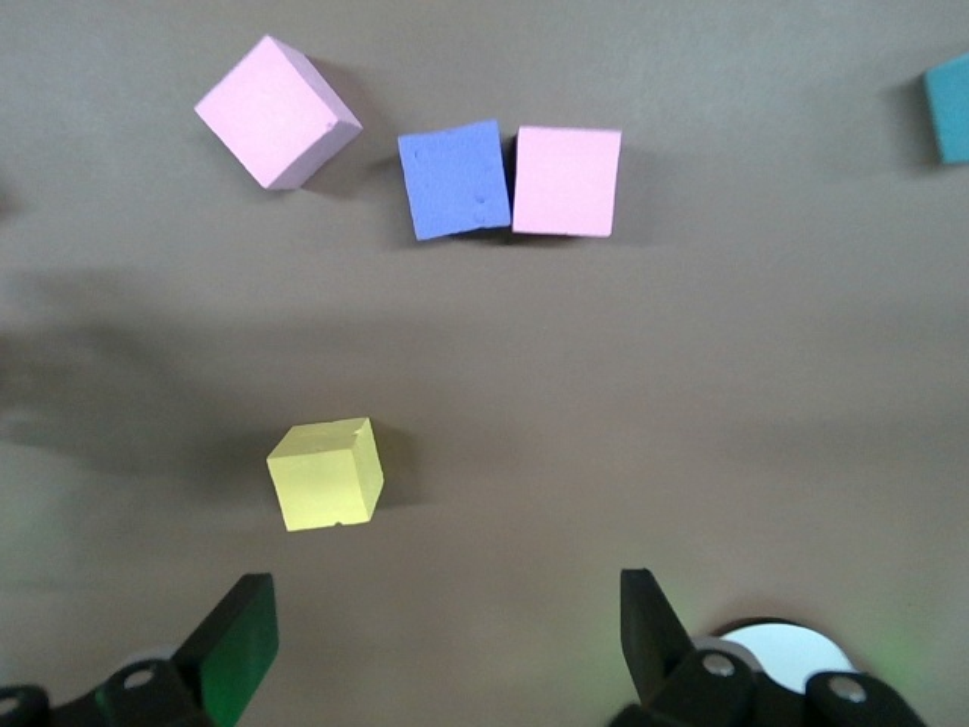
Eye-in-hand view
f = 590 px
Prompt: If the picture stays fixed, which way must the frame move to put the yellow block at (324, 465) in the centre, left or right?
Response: left

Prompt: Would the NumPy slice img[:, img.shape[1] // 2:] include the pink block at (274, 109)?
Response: no

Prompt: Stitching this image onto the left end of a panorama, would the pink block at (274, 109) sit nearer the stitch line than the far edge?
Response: no

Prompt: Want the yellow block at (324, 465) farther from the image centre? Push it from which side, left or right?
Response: right

